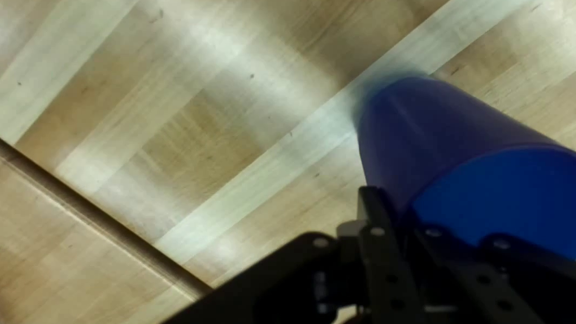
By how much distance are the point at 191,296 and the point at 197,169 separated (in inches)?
4.62

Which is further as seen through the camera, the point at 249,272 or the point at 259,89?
the point at 259,89

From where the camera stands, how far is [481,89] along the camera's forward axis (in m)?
0.224

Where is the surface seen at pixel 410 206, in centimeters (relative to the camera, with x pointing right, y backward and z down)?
(4.3, -13.6, 1.5)

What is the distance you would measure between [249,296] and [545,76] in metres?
0.215

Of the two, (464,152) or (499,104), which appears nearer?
(464,152)

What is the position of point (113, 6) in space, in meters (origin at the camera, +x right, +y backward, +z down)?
(-0.090, -0.213, -0.080)

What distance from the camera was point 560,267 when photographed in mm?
103

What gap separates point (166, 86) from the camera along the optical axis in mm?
233

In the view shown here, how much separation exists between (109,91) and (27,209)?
112 mm

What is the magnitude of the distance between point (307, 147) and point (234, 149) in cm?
4.6

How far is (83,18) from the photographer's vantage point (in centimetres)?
21.7

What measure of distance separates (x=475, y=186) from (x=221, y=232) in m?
0.173

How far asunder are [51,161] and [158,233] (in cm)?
8.0

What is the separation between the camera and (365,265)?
0.327 feet

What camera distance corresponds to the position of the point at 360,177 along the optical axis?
256mm

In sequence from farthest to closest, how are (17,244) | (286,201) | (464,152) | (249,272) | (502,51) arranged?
(17,244)
(286,201)
(502,51)
(464,152)
(249,272)

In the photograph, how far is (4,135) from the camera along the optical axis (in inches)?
9.94

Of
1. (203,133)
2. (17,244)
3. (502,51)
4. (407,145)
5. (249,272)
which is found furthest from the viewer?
(17,244)

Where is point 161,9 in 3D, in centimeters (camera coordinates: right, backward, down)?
(-6.5, -21.2, -7.9)

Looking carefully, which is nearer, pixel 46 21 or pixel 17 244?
pixel 46 21

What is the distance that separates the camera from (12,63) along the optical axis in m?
0.230

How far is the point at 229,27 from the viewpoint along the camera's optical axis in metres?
0.215
